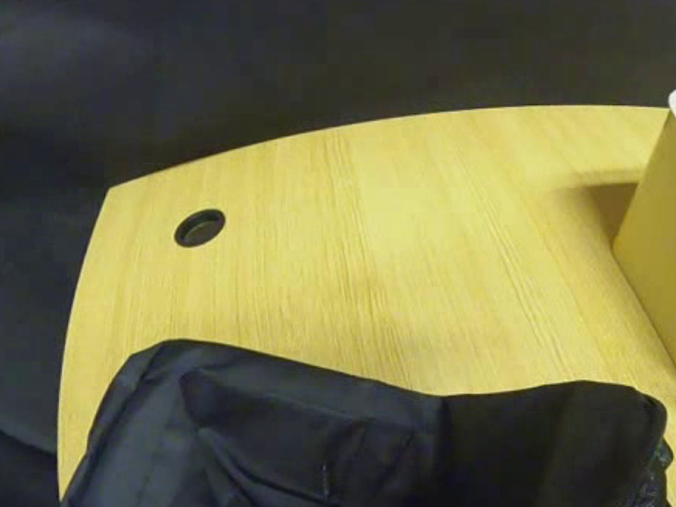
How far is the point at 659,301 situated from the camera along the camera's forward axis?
13.63 inches

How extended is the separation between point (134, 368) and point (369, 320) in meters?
0.193

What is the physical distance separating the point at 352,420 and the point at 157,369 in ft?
0.492

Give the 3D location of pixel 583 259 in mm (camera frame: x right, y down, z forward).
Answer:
(222, 0, 417)

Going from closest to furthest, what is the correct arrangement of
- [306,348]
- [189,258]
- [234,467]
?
[234,467], [306,348], [189,258]

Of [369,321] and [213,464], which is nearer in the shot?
[213,464]

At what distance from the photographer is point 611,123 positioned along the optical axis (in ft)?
1.886

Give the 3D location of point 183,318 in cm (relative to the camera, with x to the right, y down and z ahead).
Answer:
(-14.3, 5.7, 43.9)

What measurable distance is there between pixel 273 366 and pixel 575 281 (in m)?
0.269

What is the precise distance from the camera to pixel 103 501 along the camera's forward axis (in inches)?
10.75

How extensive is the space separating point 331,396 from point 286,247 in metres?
0.208

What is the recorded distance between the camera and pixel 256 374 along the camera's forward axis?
0.324m

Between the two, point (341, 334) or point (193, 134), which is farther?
point (193, 134)

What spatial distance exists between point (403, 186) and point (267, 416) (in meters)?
0.308

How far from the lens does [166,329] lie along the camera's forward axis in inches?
17.05

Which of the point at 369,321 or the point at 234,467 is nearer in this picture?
the point at 234,467

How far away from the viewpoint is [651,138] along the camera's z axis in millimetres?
546

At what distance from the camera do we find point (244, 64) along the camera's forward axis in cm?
50.8

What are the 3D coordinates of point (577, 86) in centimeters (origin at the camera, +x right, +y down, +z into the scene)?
(27.9, -26.7, 56.8)

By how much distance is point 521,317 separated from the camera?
38.1cm

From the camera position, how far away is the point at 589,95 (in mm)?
581

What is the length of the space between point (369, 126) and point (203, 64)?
8.91 inches

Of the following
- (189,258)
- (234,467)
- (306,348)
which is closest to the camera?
(234,467)
